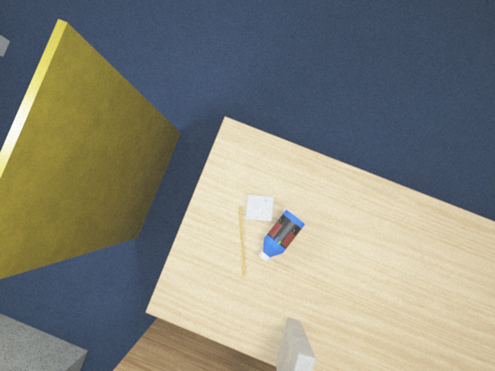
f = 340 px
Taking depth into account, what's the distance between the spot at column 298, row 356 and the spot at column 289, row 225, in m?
0.299 m
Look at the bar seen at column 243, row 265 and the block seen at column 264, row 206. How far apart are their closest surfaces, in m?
0.009 m
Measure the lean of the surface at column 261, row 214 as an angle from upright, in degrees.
90°
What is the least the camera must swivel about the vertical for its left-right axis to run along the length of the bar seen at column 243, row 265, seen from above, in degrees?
87°
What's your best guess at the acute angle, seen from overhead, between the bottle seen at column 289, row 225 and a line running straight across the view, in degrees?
52°
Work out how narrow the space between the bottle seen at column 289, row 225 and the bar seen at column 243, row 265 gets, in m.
0.044 m
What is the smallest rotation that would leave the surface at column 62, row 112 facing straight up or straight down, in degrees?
90°
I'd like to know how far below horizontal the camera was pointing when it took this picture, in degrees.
87°
